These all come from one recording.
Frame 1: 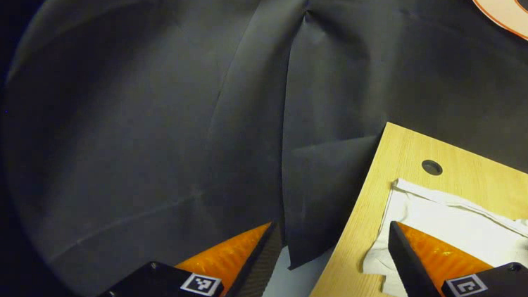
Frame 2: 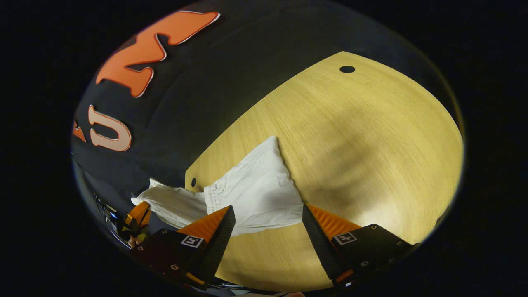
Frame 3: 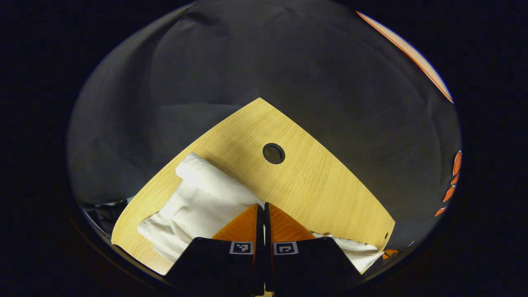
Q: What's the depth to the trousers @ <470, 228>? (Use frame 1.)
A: 10.2 inches
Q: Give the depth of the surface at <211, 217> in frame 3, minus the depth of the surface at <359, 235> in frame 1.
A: -6.1 inches
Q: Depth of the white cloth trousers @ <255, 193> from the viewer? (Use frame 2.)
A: 10.5 inches
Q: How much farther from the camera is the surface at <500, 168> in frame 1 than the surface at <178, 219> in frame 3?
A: 7.6 inches
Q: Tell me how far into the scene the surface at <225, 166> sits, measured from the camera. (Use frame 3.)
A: 9.9 inches
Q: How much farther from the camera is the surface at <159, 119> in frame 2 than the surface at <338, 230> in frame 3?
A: 4.9 inches
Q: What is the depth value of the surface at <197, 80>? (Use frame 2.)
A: 13.1 inches
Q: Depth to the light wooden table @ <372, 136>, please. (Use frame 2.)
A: 7.8 inches
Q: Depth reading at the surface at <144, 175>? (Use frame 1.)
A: 16.1 inches
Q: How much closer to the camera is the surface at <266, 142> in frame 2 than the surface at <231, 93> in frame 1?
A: 2.1 inches
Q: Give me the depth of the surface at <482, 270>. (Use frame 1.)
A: 2.0 inches
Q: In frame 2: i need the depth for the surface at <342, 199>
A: 7.8 inches
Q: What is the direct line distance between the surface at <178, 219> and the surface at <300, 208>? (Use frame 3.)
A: 9.3 inches
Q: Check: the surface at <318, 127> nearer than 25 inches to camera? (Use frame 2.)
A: yep
